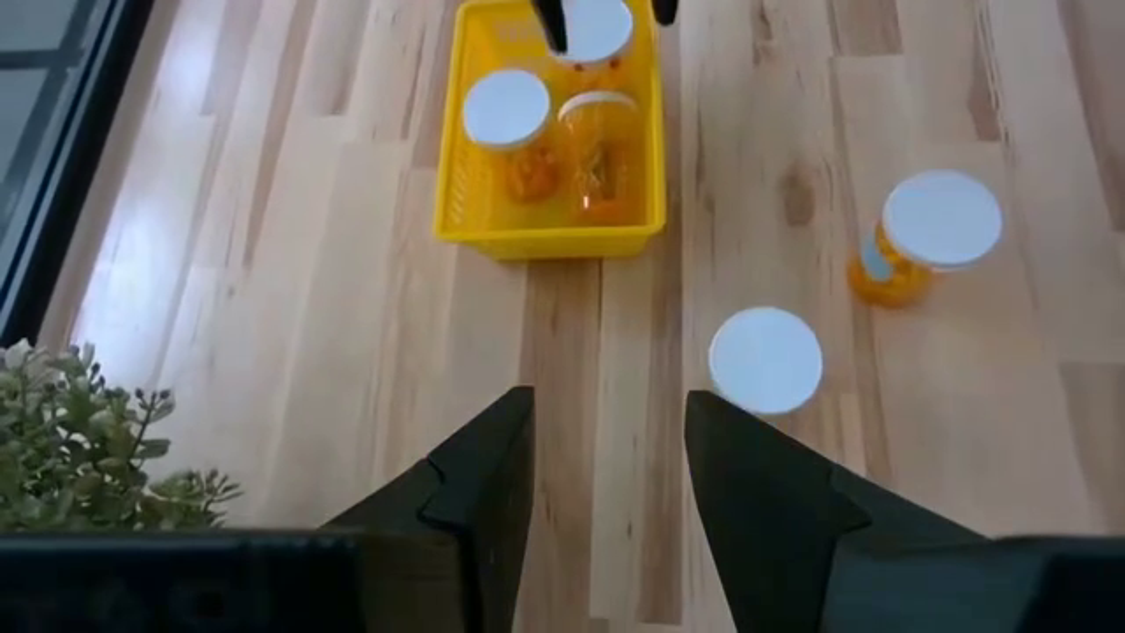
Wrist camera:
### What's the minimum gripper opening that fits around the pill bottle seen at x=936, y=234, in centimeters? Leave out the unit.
3.9

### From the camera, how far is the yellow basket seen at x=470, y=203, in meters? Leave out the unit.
0.317

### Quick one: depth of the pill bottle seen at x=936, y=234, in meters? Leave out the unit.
0.240

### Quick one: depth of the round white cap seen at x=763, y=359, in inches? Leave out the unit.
9.2

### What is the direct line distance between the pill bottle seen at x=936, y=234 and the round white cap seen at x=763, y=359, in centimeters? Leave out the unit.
9.2

